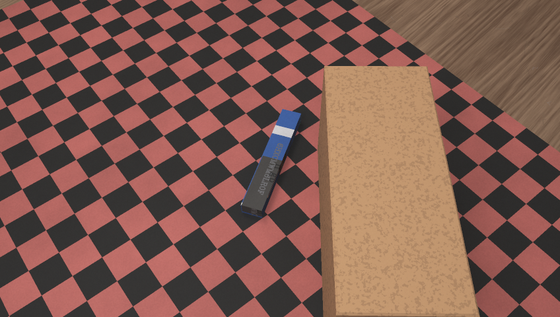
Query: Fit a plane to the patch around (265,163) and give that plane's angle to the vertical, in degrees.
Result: 90
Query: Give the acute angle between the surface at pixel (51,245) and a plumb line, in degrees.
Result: 90
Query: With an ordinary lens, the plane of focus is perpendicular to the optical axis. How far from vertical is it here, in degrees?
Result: 54
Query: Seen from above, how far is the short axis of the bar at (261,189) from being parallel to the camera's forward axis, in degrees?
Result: 72
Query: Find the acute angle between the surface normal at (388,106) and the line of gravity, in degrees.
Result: 0
